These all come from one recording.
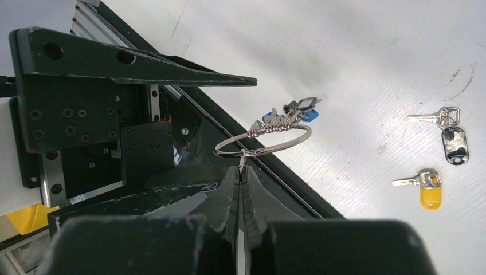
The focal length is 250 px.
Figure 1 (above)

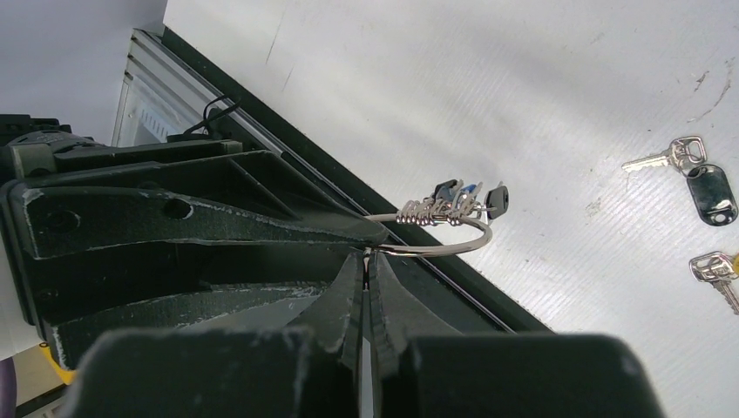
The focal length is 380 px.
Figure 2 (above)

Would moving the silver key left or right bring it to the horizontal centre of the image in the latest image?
Left
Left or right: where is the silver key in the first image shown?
Right
